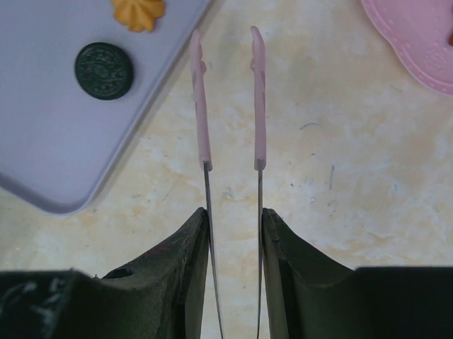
- In image coordinates, must the black round move up or down to reach the lilac tray at x=36, y=135?
- Down.
- Considering the gripper fingers open to 9cm, is the black round narrow enough to fit between them? Answer yes or no.
- Yes.
